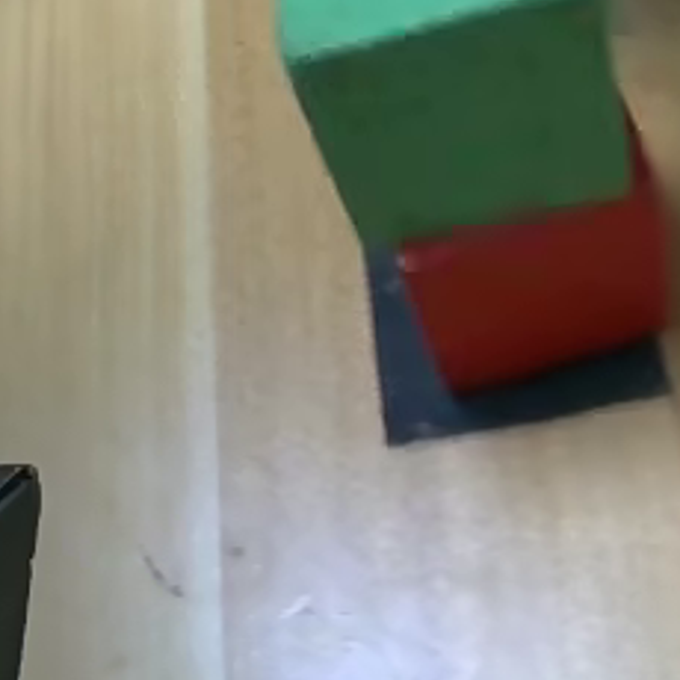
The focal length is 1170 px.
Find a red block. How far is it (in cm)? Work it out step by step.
Location: (542, 291)
Edges: (422, 319), (663, 223)
Span in the image = sqrt((663 - 422)**2 + (319 - 223)**2) = 259 px
True span ~ 3.9 cm
Depth = focal length * true span / span in the image = 1170 * 3.9 / 259 = 17.6 cm
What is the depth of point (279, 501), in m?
0.211
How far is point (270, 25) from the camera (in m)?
0.270
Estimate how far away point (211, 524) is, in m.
0.213
